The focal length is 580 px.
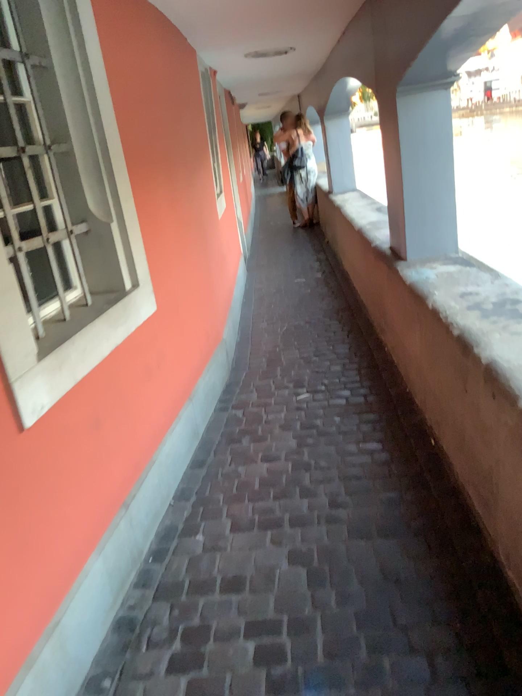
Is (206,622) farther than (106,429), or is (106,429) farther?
(106,429)

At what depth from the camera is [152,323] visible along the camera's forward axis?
7.81ft

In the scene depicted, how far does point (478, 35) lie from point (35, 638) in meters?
2.46

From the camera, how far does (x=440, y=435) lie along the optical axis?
92.7 inches

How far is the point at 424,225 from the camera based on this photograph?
3084mm

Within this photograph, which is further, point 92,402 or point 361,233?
point 361,233

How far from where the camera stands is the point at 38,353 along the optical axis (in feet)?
5.27

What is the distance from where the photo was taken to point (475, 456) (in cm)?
191

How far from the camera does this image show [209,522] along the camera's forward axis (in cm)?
219

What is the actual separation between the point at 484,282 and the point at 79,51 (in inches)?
72.3

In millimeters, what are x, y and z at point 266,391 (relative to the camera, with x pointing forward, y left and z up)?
(3221, -37, -286)

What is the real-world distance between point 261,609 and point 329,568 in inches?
10.3

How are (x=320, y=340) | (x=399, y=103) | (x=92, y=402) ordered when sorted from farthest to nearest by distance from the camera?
(x=320, y=340), (x=399, y=103), (x=92, y=402)

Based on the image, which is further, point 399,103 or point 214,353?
point 214,353

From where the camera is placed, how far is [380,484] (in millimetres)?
2244

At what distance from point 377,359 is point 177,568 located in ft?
6.13

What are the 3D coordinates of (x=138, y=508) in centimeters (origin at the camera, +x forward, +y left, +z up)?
(205, 43, -60)

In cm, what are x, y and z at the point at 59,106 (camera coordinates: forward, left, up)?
(199, 69, 81)

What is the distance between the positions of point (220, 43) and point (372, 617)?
3514 mm

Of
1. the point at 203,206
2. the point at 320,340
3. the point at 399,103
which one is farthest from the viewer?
the point at 320,340

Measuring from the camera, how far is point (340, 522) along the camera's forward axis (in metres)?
2.07

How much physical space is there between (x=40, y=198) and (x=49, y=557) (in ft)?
3.65

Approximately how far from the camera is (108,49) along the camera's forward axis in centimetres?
212
